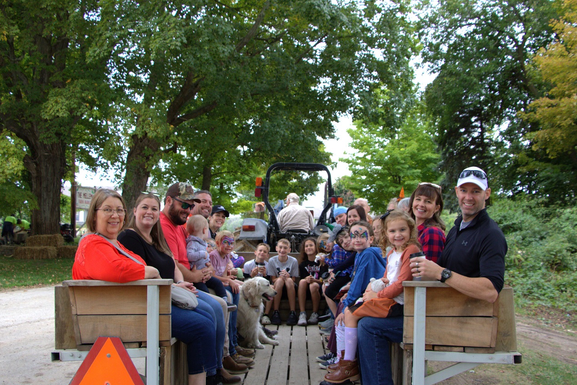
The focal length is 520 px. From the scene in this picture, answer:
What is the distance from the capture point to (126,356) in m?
3.18

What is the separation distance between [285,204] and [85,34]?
8.67 metres

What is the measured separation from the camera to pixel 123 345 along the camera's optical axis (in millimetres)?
3267

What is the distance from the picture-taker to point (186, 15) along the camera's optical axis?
573 inches

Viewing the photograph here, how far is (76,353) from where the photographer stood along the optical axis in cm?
335

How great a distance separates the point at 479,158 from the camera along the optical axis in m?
25.1

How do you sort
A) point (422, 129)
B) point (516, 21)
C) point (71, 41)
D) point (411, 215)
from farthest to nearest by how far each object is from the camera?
point (422, 129), point (516, 21), point (71, 41), point (411, 215)

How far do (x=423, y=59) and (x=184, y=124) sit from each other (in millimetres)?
13495

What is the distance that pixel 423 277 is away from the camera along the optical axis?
3.25m

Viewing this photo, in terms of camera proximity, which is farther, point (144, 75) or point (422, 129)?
point (422, 129)

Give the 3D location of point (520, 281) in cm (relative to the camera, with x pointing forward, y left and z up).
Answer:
(1171, -527, -201)

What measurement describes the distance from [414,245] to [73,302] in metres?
2.36

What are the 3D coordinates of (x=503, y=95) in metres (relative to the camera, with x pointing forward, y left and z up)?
(24.10, -9.96, 4.49)

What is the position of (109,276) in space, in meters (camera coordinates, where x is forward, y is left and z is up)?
(3.22, 1.09, -0.51)

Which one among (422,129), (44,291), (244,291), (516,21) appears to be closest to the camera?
(244,291)

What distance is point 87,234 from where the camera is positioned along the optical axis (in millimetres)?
3493

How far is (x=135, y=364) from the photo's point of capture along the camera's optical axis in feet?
19.1

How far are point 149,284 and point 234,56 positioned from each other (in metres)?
13.6

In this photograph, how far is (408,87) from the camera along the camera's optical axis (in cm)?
1970

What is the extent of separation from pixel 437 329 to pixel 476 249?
1.84ft

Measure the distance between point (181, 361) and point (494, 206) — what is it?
57.7 feet

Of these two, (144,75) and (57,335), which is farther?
(144,75)

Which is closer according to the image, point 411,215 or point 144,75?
point 411,215
